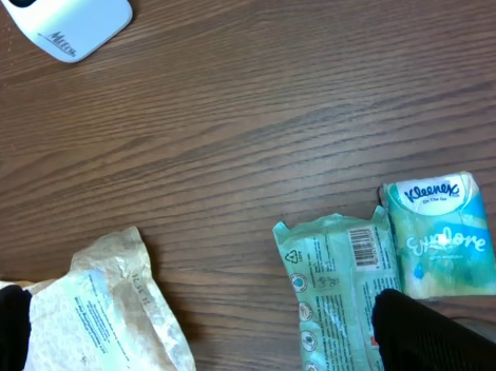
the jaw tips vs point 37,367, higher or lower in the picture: higher
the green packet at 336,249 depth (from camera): 0.23 metres
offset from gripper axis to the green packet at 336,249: right: 0.08 metres and down: 0.07 metres
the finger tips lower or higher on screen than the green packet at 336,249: lower
